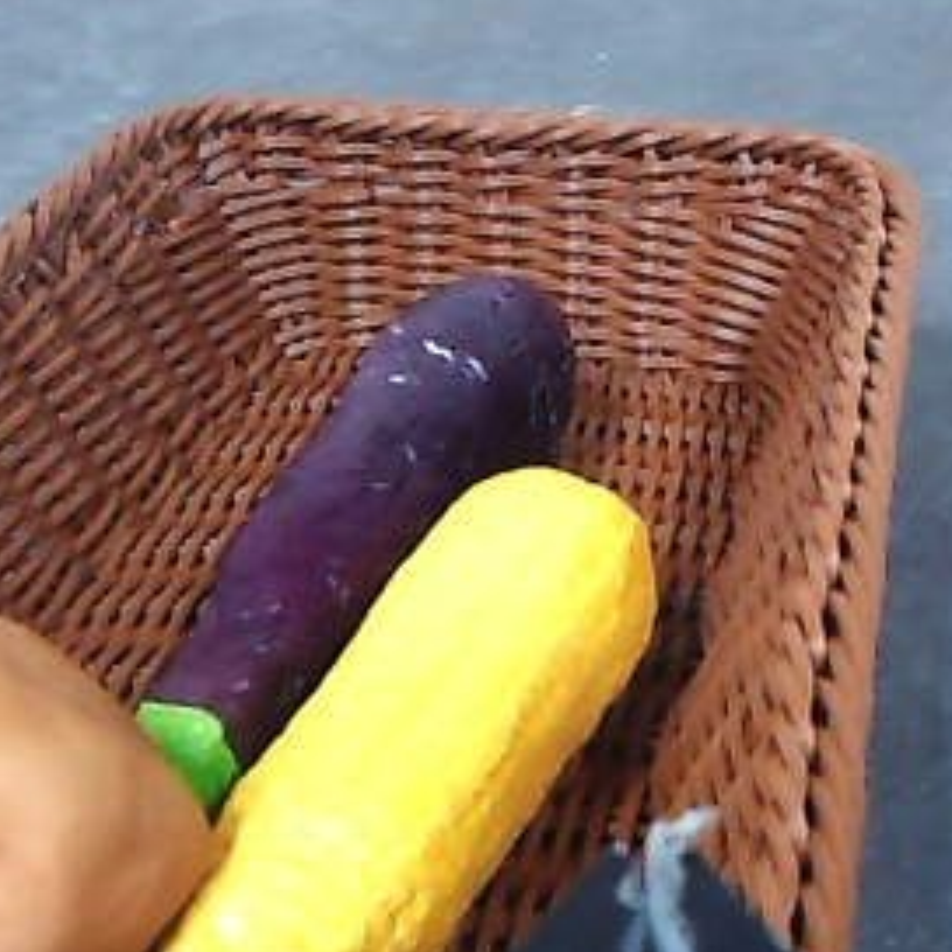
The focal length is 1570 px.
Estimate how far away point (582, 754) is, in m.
0.293
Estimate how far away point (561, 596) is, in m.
0.258
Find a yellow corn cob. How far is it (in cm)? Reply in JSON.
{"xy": [372, 824], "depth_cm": 21.9}
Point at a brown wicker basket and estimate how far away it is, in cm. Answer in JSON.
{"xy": [47, 449], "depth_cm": 32.4}
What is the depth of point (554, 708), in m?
0.253
